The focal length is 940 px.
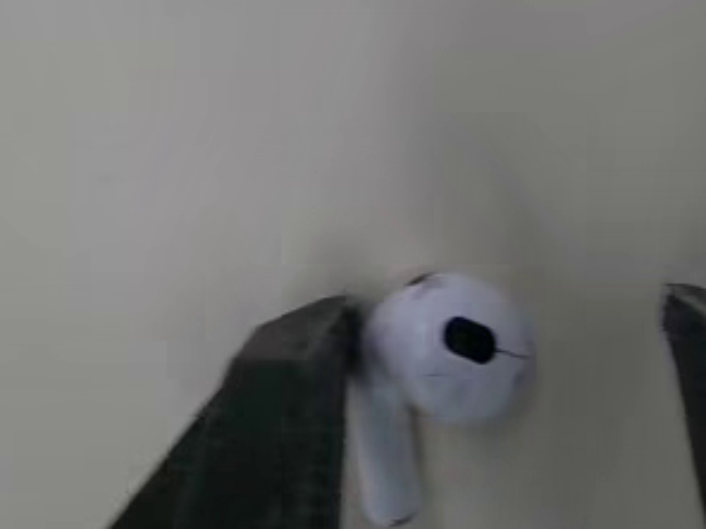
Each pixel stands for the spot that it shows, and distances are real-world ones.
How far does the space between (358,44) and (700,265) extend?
4.5cm

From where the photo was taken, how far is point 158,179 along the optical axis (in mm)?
106

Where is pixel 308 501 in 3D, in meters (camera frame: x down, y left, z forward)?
(0.019, 0.003, 0.077)

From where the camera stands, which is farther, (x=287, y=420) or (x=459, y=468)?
(x=459, y=468)

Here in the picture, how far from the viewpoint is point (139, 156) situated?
0.10 m

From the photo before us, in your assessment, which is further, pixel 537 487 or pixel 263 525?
pixel 537 487

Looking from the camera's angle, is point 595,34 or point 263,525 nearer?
point 263,525

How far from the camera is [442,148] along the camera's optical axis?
10.0 centimetres

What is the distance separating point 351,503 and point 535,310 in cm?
3.1

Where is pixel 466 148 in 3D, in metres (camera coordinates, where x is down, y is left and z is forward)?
(-0.013, -0.012, 0.100)

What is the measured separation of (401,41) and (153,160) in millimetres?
31

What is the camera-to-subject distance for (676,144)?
0.10 m

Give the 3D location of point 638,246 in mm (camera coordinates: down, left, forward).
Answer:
(-2, -31, 100)

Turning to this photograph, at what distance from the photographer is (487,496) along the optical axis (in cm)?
10.7

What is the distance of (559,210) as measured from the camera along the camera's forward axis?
0.10 m

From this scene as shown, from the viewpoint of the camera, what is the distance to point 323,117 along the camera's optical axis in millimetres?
101

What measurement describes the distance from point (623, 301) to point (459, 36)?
0.112 feet

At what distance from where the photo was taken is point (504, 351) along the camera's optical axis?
0.10 m

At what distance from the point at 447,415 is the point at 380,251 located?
0.76 inches

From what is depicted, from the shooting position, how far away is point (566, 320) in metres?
0.10

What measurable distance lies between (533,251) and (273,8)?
0.126ft
